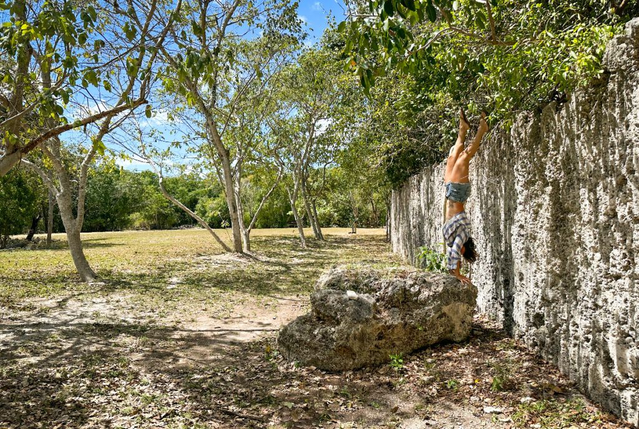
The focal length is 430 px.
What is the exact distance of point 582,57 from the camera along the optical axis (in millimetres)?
2941

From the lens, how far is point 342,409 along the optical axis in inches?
140

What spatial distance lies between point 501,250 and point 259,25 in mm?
10458

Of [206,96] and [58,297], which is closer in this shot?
[58,297]

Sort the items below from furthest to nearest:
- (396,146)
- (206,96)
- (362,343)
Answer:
1. (206,96)
2. (396,146)
3. (362,343)

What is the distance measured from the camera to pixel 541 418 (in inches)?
118

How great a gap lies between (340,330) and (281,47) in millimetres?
11171

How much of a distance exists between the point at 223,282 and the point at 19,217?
14271 mm

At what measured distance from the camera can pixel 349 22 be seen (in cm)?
357

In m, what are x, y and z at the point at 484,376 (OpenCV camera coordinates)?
(1.44, 1.41, 3.77)

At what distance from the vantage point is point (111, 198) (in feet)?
140

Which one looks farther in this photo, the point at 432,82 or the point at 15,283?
the point at 15,283

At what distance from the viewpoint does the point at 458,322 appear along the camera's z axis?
4.48 metres

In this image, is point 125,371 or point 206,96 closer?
point 125,371

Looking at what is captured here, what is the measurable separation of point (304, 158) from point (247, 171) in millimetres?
3511

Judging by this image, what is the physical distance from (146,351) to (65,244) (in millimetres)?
19145

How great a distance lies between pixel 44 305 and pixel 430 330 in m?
6.80

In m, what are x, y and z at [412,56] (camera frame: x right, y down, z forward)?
(0.80, -1.37, 3.74)

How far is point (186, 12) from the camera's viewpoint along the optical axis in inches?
439

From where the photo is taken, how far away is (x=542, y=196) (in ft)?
12.5

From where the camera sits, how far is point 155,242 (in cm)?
2281

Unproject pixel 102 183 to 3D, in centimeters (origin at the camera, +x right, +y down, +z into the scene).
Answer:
(-2109, -300, 4197)

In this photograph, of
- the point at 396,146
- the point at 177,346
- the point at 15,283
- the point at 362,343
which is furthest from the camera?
the point at 396,146
